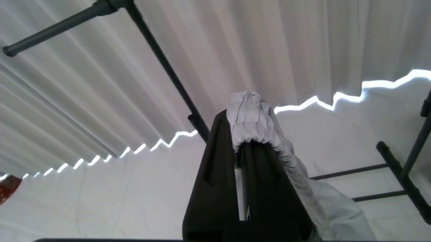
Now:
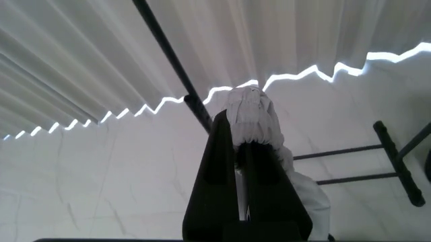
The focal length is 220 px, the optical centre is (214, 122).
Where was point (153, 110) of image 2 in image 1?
[168, 144]
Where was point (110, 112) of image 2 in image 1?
[128, 148]
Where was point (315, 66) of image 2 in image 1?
[315, 96]
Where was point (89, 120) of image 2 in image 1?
[109, 155]
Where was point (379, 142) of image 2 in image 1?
[383, 162]
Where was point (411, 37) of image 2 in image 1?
[400, 64]
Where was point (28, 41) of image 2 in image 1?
[67, 86]
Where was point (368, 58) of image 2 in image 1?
[365, 86]
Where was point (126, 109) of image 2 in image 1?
[144, 145]
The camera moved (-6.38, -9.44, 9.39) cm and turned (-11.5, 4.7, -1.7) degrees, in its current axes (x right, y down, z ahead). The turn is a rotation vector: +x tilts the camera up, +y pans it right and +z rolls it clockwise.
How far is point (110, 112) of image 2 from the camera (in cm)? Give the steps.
In image 1: (128, 148)
Lens distortion: small
Corrected for the turn = (128, 148) rotated by (11.5, -4.7, 1.7) degrees = (107, 101)
Disparity in y = 101 - 112 = -11 px
Pixels from centre = 101 - 122 = -21 px
Depth = (focal length * move down - pixels from centre * move ahead) / disparity = (220 * (-9.44) - (-21) * 9.39) / (-11) = (-2076.8 - (-197.19)) / (-11) = -1879.61 / (-11) = 170.9 cm
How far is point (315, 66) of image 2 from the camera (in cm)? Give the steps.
In image 1: (315, 96)
Lens distortion: small
Corrected for the turn = (315, 96) rotated by (11.5, -4.7, 1.7) degrees = (299, 54)
Disparity in x = 299 - 315 = -16 px
Pixels from centre = 299 - 214 = 85 px
Depth = (focal length * move right - pixels from centre * move ahead) / disparity = (220 * (-6.38) - 85 * 9.39) / (-16) = (-1403.6 - 798.15) / (-16) = -2201.75 / (-16) = 137.6 cm
